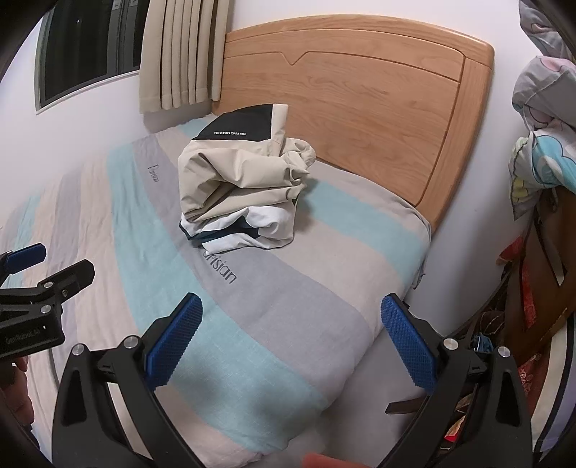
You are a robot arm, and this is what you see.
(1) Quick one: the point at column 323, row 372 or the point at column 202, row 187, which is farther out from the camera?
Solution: the point at column 202, row 187
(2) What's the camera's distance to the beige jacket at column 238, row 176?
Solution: 406 mm
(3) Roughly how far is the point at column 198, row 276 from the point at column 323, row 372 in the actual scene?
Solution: 300 mm
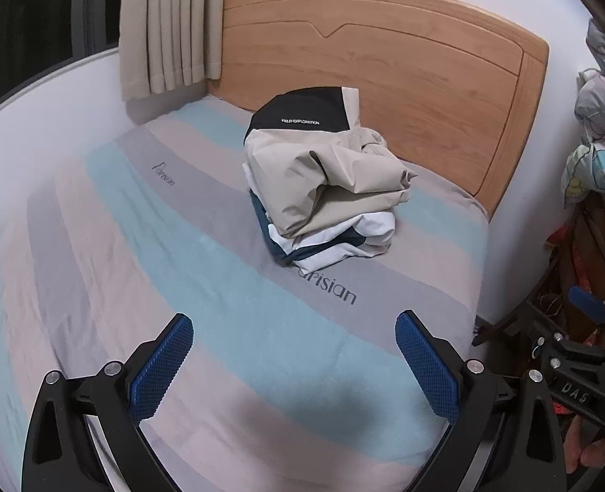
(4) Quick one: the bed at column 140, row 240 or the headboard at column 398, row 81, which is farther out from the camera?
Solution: the headboard
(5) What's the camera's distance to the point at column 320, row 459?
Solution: 256 mm
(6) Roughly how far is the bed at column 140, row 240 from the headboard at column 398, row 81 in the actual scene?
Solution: 884 mm
